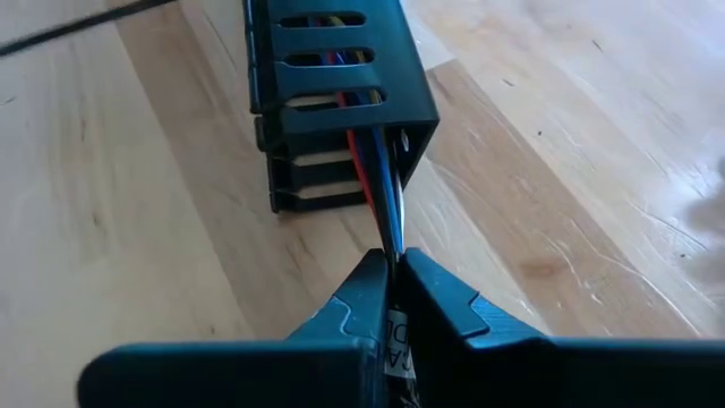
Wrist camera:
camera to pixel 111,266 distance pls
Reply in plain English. The z-distance from the camera to pixel 111,266 is 12.2 cm.
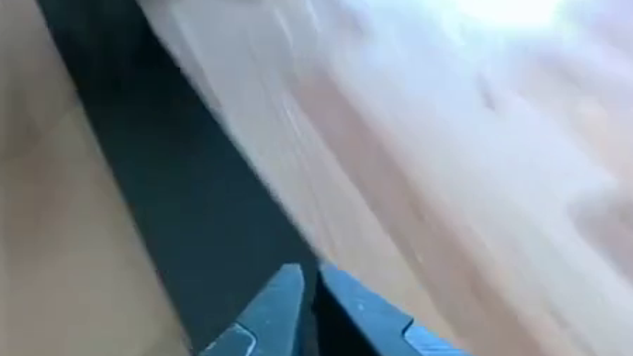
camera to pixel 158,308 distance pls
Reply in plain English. The z-distance from the camera to pixel 158,308 is 17.6 cm.
